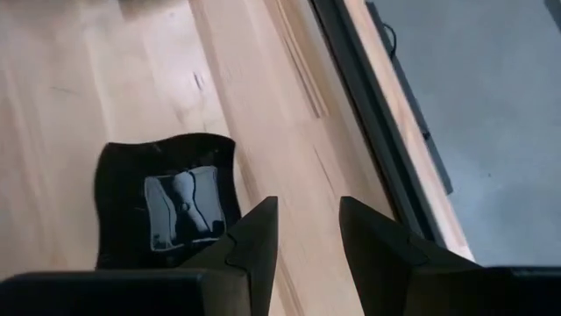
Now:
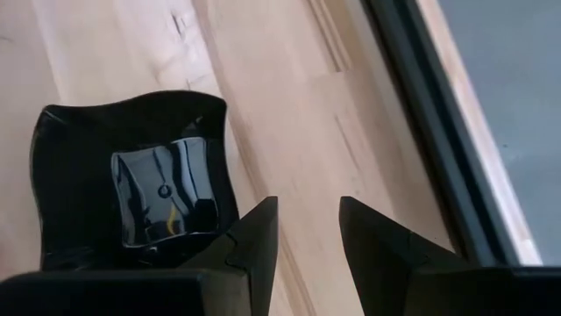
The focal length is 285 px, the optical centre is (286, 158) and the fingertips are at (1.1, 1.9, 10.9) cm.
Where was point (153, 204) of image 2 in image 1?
[175, 217]
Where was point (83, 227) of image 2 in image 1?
[124, 234]
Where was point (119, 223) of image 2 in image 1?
[149, 231]
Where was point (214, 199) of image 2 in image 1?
[223, 213]
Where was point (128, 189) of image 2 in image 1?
[157, 204]
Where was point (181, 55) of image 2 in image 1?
[200, 104]
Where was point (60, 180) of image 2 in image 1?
[109, 197]
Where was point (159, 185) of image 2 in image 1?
[181, 202]
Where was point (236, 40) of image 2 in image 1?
[241, 94]
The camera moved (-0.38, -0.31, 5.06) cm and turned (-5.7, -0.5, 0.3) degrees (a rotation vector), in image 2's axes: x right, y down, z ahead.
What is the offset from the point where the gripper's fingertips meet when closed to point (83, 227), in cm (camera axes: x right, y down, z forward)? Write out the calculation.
Match in image 1: (124, 234)
Lens distortion: small
Corrected for the turn = (124, 234) rotated by (5.7, 0.5, -0.3) degrees = (131, 205)
Parallax in x = 131 - 83 = 48 px
Pixels from centre = 131 - 286 = -155 px
Depth = (focal length * move right - pixels from centre * move ahead) / parallax = (285 * (-0.38) - (-155) * 5.06) / 48 = (-108.3 - (-784.3)) / 48 = 676 / 48 = 14.1 cm
Right of the camera: about -10.2 cm
Down from the camera: about 3.5 cm
From the fingertips = (right, down, depth) - fingertips = (-10.2, 3.5, 14.1) - (1.1, 1.9, 10.9) = (-11.3, 1.6, 3.2) cm
Is that point where the fingertips would close? no
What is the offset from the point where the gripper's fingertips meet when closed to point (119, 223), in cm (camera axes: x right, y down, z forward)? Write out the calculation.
Match in image 1: (149, 231)
Lens distortion: small
Corrected for the turn = (149, 231) rotated by (5.7, 0.5, -0.3) degrees = (155, 202)
Parallax in x = 155 - 119 = 36 px
Pixels from centre = 155 - 286 = -131 px
Depth = (focal length * move right - pixels from centre * move ahead) / parallax = (285 * (-0.38) - (-131) * 5.06) / 36 = (-108.3 - (-662.86)) / 36 = 554.56 / 36 = 15.4 cm
Right of the camera = (x - centre x) * depth / focal length = (119 - 286) * 15.4 / 285 = -9.0 cm
Down from the camera = (y - centre y) * depth / focal length = (223 - 158) * 15.4 / 285 = 3.5 cm
From the fingertips = (right, down, depth) - fingertips = (-9.0, 3.5, 15.4) - (1.1, 1.9, 10.9) = (-10.1, 1.6, 4.5) cm
Is that point where the fingertips would close? no
